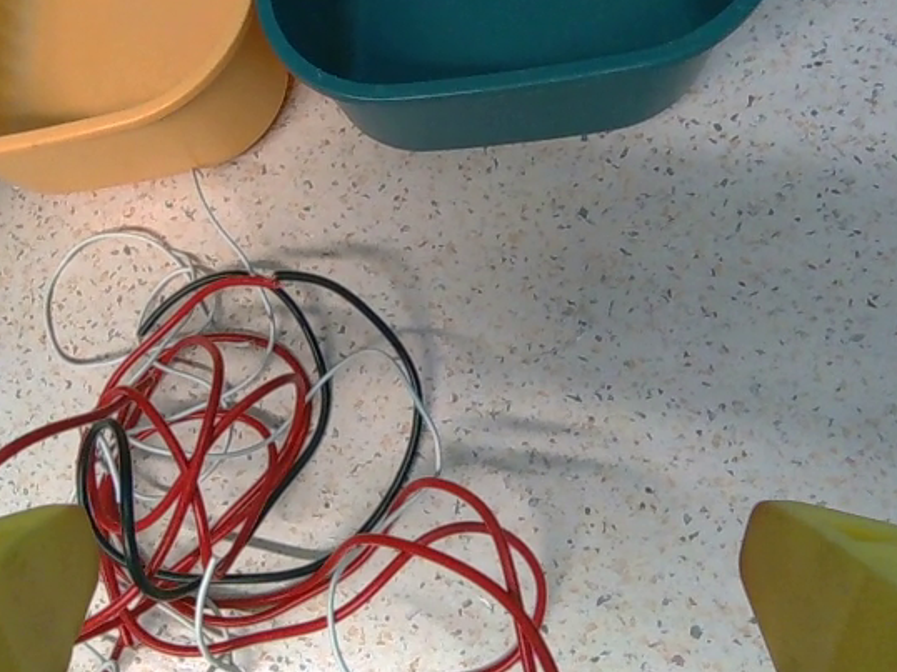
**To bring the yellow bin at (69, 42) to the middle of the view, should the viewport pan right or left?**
left

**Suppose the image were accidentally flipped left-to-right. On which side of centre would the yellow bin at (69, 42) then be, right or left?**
right

